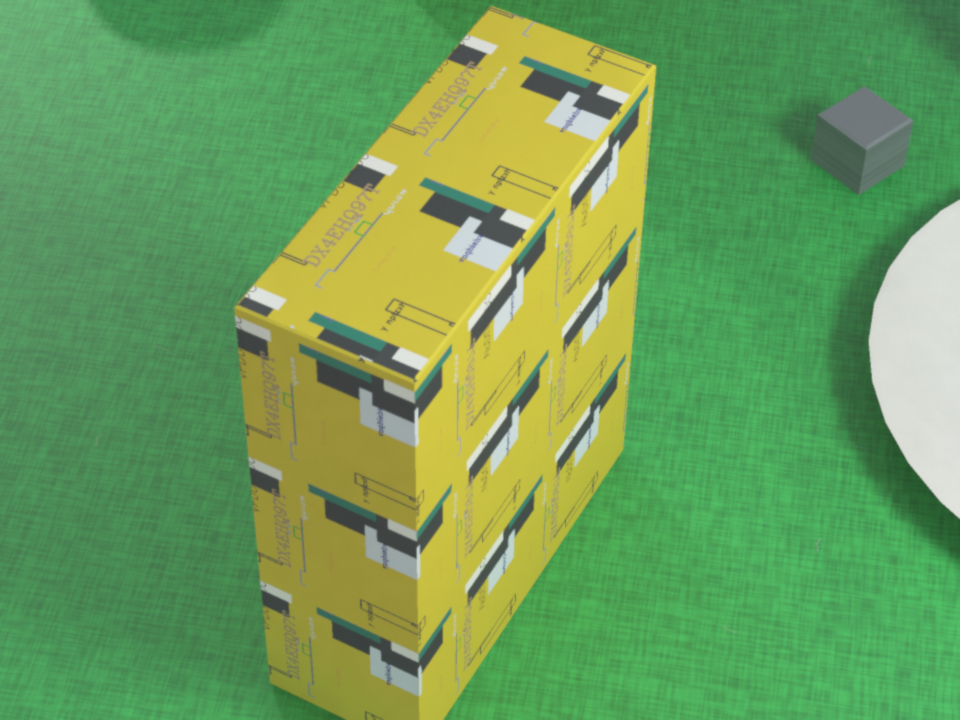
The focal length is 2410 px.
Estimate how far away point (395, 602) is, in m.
0.790
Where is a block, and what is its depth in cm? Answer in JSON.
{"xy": [861, 140], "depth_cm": 102.4}
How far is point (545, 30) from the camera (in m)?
0.807
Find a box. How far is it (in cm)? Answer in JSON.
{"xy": [445, 368], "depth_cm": 72.2}
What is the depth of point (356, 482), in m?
0.753
